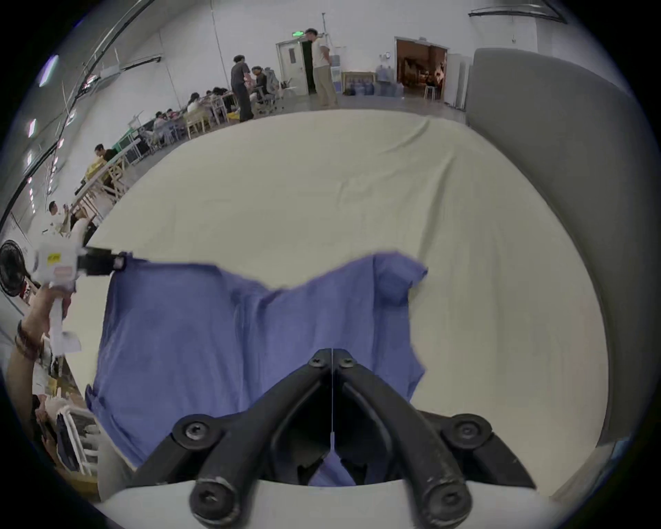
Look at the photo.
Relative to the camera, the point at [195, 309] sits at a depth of 9.1 in.
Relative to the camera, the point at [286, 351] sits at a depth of 7.9 in.
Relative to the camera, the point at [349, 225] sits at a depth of 11.9 in.
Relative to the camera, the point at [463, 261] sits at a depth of 9.7 in.
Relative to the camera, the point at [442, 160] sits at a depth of 16.8 in.
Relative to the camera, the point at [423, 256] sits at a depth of 10.2 in.
